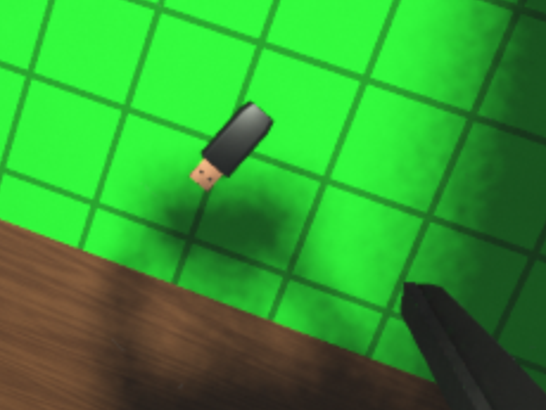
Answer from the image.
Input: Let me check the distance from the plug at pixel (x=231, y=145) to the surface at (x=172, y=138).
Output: 32 millimeters
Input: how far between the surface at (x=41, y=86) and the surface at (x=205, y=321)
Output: 148 millimeters
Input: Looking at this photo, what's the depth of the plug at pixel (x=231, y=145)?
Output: 295 millimeters
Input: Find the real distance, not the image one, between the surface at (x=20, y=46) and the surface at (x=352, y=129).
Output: 170 millimeters
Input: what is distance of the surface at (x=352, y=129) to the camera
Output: 305 millimeters
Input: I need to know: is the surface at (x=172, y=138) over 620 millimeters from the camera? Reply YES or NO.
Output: NO
